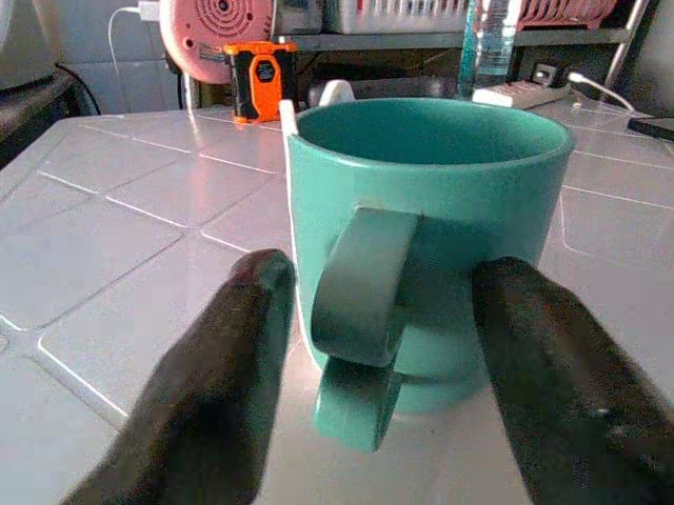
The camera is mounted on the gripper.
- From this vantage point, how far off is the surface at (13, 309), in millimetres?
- 201 mm
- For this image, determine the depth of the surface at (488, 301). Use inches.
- 3.5 in
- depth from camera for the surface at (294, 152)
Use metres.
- 0.109 m
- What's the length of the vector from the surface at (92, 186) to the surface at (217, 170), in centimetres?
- 9.7 cm
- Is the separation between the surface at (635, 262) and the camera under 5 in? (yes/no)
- No
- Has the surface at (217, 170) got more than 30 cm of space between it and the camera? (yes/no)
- Yes
